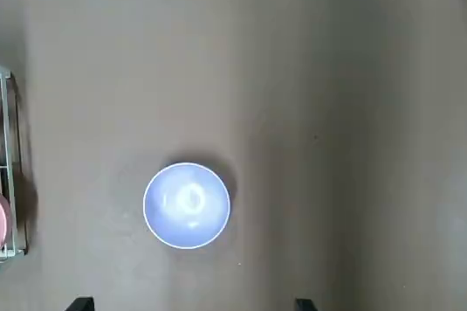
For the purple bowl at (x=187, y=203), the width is 14 cm.
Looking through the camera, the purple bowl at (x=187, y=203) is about 57 cm away.
